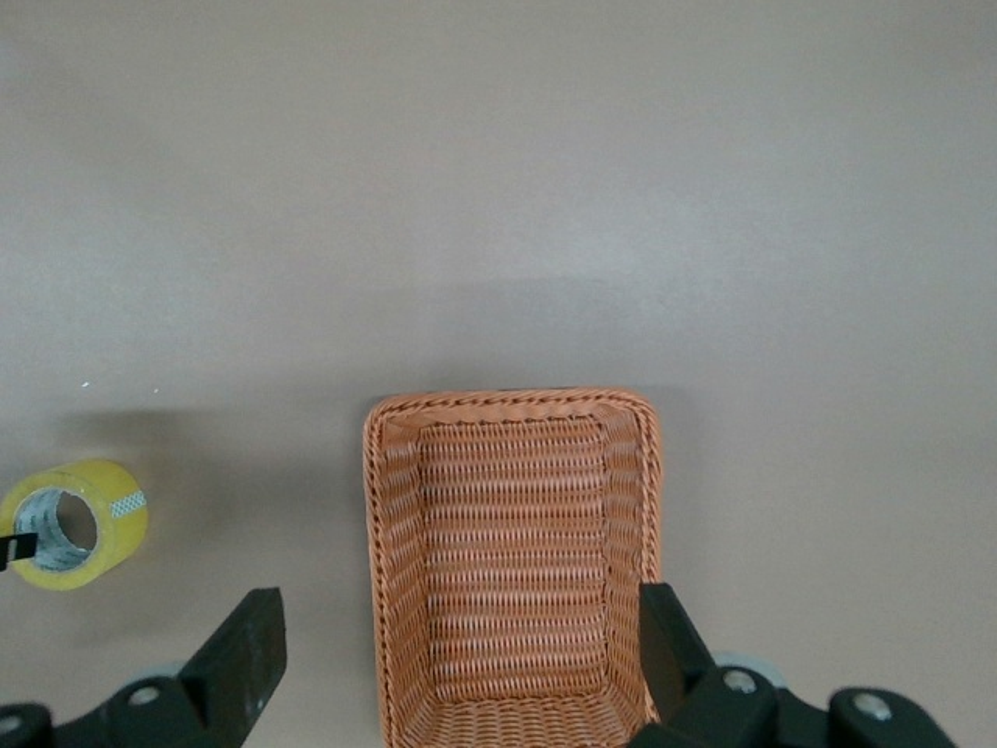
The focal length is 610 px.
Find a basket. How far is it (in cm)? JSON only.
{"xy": [514, 499], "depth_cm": 55.5}
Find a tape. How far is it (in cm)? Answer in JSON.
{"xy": [64, 564], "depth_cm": 54.0}
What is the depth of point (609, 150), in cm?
52.6
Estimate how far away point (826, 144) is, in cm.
51.8
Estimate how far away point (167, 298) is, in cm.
55.2
